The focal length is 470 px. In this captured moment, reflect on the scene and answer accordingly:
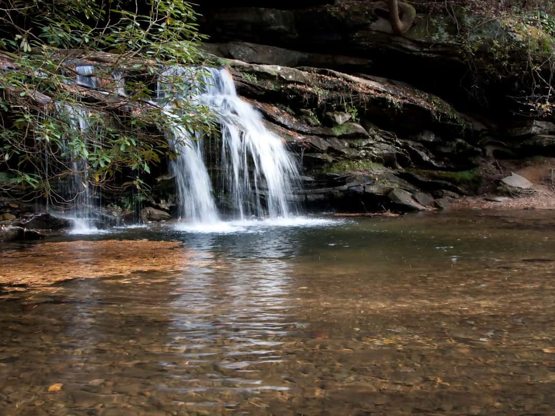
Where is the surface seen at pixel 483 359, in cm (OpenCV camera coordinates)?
(113, 83, 254)

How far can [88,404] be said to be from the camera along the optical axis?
85.6 inches

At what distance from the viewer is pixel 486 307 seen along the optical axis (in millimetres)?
3483

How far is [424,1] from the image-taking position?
15.0m

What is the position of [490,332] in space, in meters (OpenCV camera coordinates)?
(1.36, 0.79, 2.97)

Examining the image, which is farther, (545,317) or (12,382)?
(545,317)

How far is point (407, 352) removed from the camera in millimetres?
2679

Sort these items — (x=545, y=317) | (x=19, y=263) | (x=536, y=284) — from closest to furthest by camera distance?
1. (x=545, y=317)
2. (x=536, y=284)
3. (x=19, y=263)

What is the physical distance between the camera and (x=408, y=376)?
2.38m

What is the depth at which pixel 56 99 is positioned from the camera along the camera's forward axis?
5119mm

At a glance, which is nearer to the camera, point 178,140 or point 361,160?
point 178,140

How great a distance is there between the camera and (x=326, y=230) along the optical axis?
8580mm

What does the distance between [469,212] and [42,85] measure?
31.6 feet

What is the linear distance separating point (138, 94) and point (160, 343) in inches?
133

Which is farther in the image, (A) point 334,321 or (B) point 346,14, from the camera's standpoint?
(B) point 346,14

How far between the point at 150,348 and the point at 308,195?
364 inches

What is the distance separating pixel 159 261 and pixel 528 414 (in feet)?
14.7

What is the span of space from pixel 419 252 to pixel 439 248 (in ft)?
1.32

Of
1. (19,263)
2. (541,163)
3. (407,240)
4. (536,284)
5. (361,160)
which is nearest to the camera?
(536,284)

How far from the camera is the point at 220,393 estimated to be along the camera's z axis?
2.26 meters

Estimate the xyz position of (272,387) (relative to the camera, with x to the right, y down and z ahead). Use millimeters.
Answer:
(-22, 882, 2298)

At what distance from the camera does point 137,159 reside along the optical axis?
5.84 meters

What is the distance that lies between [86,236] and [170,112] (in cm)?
379
